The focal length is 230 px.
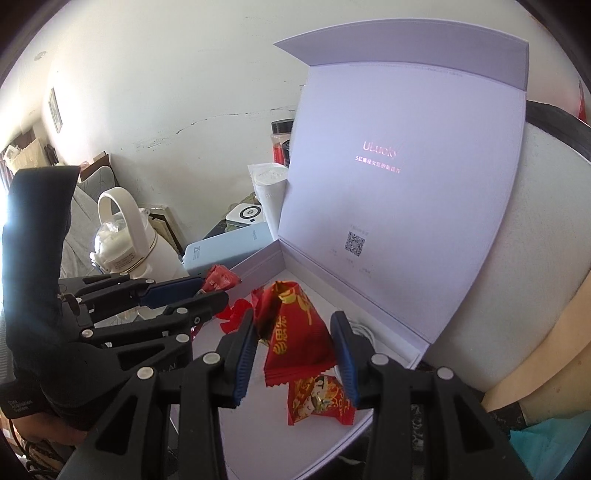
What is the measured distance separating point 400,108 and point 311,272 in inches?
8.14

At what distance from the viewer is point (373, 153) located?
0.17 meters

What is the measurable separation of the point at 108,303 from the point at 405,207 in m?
0.23

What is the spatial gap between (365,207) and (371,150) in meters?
0.05

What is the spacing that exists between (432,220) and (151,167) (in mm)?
846

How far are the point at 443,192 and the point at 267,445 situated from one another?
27.1 cm

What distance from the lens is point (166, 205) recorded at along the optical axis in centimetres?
76.7

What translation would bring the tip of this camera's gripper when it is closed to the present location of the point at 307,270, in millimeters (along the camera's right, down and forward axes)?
(16, -18, 152)

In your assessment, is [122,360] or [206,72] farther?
[206,72]

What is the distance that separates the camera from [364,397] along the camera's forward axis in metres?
0.06

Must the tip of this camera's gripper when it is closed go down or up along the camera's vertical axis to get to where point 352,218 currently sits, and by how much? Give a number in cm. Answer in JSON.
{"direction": "up", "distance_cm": 7.2}

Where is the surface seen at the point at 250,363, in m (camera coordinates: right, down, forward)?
(-0.018, 0.044, 0.084)

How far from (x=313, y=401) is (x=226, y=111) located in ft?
1.74

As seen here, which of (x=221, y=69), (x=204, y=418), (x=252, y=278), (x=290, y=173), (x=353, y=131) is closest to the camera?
(x=204, y=418)

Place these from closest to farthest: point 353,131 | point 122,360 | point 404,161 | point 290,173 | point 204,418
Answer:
point 204,418 → point 122,360 → point 404,161 → point 353,131 → point 290,173

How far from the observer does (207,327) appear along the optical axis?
0.28 metres

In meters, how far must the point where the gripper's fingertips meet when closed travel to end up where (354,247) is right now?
0.11

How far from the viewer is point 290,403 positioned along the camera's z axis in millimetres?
178

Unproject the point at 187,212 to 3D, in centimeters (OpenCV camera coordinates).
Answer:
(-37.9, -15.3, 73.2)

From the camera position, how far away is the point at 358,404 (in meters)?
0.06

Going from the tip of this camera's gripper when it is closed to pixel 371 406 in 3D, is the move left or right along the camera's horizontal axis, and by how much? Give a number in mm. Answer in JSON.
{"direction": "right", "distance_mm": 25}

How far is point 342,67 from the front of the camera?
0.17 meters

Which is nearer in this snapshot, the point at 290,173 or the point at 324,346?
the point at 324,346

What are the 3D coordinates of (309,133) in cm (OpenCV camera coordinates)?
(1.6, -13.1, 21.9)

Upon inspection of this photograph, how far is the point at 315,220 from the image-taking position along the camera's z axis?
0.24 metres

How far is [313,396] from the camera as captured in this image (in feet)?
0.59

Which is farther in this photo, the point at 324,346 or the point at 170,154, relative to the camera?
the point at 170,154
